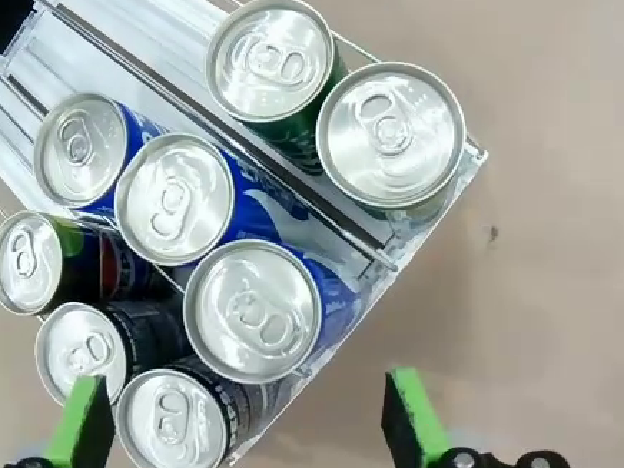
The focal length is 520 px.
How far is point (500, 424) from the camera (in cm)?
27.2
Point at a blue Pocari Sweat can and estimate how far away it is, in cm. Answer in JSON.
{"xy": [264, 306], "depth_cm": 18.1}
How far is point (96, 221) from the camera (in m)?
0.27
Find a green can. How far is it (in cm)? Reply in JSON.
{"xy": [272, 63], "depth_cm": 18.8}
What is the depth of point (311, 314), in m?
0.18
